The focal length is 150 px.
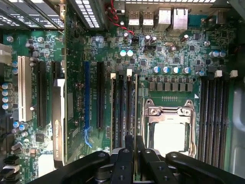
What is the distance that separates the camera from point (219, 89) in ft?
0.679

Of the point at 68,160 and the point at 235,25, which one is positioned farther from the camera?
the point at 235,25

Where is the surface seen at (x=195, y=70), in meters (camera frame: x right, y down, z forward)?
(0.102, -0.031, 0.208)

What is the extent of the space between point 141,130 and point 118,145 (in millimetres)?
37

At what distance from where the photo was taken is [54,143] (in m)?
0.143

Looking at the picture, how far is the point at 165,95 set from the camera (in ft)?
0.687

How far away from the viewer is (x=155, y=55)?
0.207m

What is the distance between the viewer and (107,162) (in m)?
0.098

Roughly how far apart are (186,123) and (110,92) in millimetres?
115

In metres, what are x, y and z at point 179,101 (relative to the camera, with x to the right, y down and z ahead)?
(0.079, 0.011, 0.210)

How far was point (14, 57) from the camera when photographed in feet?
0.677

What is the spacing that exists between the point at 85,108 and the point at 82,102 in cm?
2.2

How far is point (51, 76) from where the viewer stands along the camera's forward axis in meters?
0.208

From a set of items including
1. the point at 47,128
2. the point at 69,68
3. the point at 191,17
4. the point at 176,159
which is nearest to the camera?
the point at 176,159

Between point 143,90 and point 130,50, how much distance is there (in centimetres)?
5.7

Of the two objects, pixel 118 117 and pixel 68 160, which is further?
pixel 118 117

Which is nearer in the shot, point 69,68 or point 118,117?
point 69,68

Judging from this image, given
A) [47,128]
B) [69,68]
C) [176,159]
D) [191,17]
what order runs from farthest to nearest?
[47,128], [191,17], [69,68], [176,159]

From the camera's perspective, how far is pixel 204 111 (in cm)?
20.8

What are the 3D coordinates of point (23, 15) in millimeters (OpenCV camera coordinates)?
(-108, -86, 164)

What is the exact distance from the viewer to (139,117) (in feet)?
0.689

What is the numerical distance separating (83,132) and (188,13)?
0.200 metres

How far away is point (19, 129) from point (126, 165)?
0.615 ft
